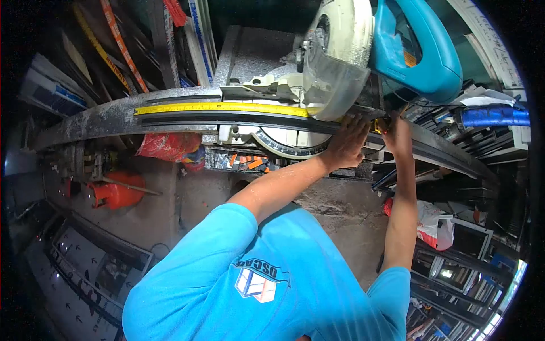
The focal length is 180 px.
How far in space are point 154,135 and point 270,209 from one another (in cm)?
75.5

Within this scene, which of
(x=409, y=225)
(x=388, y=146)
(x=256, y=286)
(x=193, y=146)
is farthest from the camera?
(x=193, y=146)

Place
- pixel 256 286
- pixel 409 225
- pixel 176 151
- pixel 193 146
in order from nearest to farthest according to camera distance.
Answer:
pixel 256 286, pixel 409 225, pixel 176 151, pixel 193 146

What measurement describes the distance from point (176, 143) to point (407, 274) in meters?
1.087

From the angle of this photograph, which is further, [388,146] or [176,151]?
[176,151]

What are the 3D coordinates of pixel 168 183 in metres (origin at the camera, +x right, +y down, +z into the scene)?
(-0.866, 0.019, 1.283)

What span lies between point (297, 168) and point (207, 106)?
292 millimetres

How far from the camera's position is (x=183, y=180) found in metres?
1.329

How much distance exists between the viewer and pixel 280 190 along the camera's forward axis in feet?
1.075

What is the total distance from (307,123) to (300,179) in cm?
19.7

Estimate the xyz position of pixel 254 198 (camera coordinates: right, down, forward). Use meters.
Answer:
(-0.029, 0.029, 0.296)

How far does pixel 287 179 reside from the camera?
1.108ft

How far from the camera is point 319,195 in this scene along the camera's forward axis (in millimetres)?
1418

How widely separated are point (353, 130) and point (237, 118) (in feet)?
1.061

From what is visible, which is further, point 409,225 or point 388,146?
point 388,146

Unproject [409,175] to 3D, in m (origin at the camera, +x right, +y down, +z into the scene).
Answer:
(0.326, -0.014, 0.320)

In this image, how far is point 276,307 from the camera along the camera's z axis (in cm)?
16.2

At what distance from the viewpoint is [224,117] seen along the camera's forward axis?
17.83 inches

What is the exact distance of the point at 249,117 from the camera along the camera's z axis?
45.3cm

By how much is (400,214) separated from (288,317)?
0.335 m

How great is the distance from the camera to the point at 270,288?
0.603 feet

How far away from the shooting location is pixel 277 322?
0.476 ft
